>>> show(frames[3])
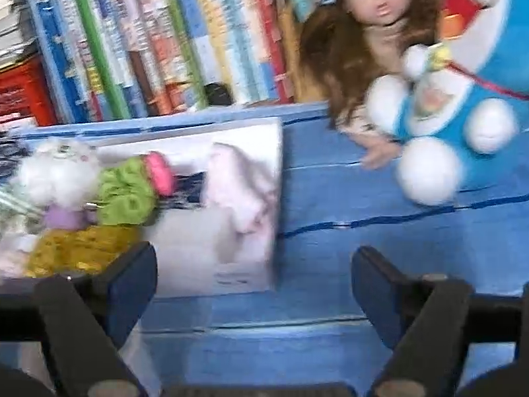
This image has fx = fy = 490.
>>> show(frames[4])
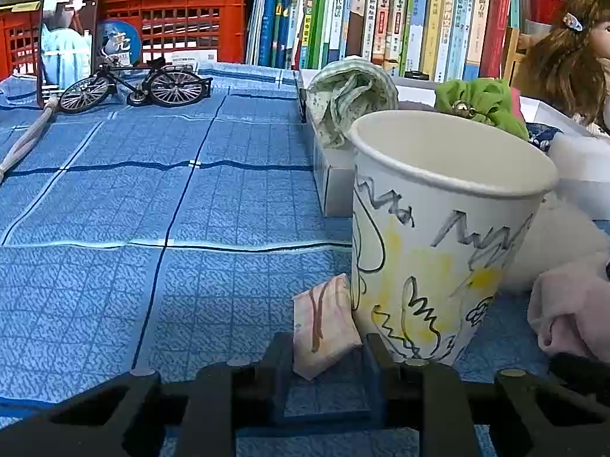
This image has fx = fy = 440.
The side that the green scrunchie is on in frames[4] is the right.
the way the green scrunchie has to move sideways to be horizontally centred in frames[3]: right.
